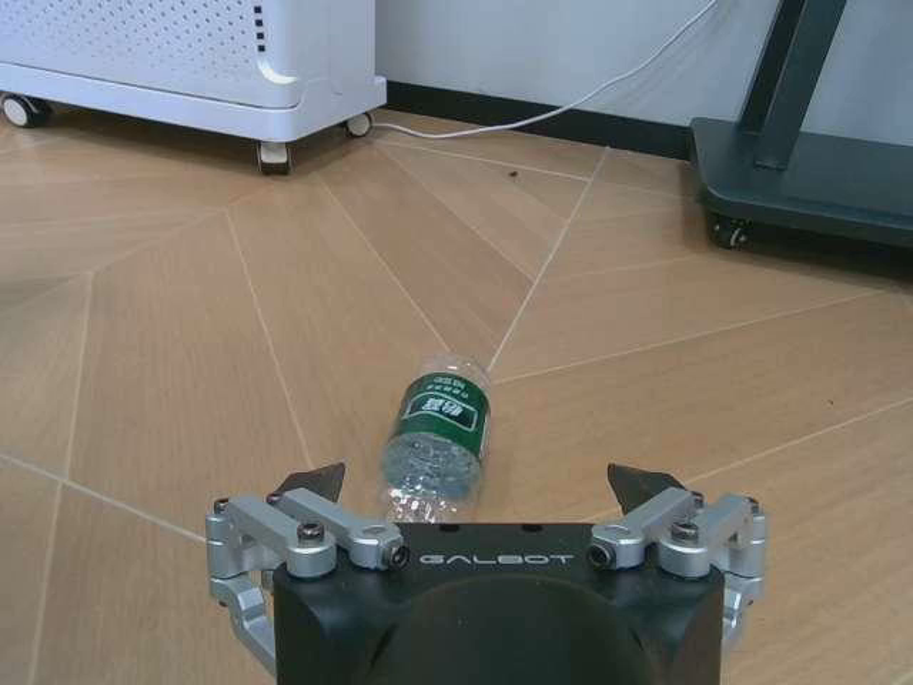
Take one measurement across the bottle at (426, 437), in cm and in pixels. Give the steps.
Physical span ≈ 5.8 cm
Edge pixels: (391, 434), (487, 443)
Span in pixels = sqrt((487 - 391)^2 + (443 - 434)^2) = 96 px
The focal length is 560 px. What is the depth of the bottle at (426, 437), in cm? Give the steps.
Distance = focal length * physical span / span in pixels = 560 * 5.8 / 96 = 33.8 cm
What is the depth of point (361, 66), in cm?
89.7
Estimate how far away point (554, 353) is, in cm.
49.9
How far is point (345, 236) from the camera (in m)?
0.667
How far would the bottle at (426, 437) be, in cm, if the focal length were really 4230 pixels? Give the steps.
Distance = focal length * physical span / span in pixels = 4230 * 5.8 / 96 = 255.6 cm
